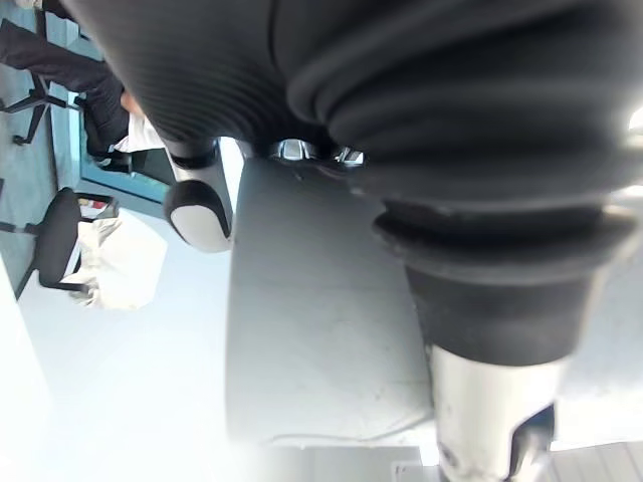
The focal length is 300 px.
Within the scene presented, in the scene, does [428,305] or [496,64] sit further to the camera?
[428,305]

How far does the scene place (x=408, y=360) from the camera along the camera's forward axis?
0.077 m

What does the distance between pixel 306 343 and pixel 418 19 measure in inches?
2.62

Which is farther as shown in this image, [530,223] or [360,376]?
[360,376]

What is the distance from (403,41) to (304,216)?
1.80 inches

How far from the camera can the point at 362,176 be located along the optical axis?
61 mm

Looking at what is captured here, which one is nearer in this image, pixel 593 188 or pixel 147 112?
pixel 593 188

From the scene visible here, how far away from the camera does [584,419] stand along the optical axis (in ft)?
0.260

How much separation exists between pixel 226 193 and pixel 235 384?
78 millimetres

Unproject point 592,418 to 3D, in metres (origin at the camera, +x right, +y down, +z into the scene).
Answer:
(0.070, 0.044, 0.080)

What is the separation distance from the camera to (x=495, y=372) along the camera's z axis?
0.060m

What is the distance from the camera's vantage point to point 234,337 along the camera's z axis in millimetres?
74

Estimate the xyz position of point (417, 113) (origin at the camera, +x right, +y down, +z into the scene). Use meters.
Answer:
(0.014, -0.022, 0.048)

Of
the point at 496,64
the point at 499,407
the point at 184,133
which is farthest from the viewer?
the point at 184,133

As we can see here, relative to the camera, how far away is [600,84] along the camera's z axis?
0.132 ft

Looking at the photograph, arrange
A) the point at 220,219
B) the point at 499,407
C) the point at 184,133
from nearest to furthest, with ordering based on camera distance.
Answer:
the point at 499,407, the point at 184,133, the point at 220,219

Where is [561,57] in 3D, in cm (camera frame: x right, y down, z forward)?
(3.0, -2.5, 3.9)

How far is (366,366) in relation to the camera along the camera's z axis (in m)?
0.076

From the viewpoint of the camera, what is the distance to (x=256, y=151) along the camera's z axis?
3.60 inches

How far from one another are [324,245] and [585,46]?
0.191ft

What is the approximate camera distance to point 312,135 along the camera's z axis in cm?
8.4

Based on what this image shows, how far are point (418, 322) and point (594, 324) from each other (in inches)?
1.58

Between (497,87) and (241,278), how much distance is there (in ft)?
0.211
